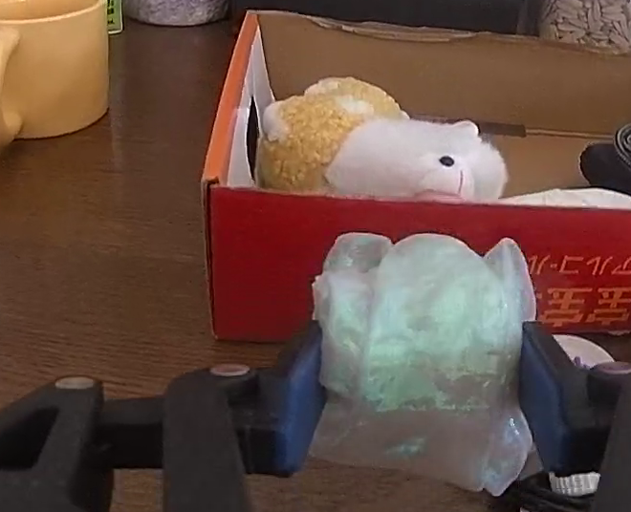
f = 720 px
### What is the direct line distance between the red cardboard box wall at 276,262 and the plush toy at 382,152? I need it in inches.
3.4 inches

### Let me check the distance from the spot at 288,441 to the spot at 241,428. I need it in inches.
0.3 inches

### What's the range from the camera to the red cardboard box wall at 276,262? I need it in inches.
10.1 inches

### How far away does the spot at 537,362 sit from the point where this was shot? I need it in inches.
4.7 inches

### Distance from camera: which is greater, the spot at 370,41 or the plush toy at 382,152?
the spot at 370,41

